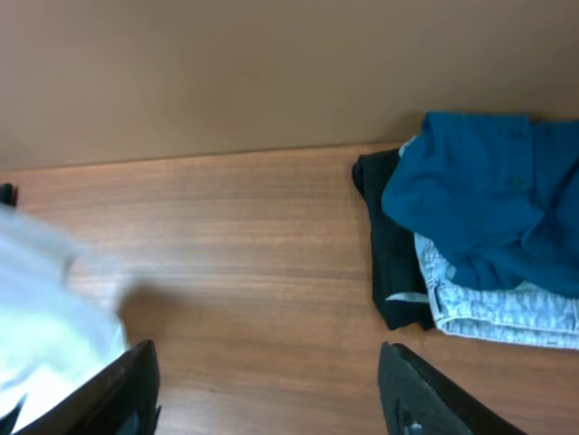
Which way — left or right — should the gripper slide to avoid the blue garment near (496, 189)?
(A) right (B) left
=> (B) left
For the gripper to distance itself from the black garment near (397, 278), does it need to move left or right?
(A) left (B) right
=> (A) left
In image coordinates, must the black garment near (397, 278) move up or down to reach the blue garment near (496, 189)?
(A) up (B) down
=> (A) up
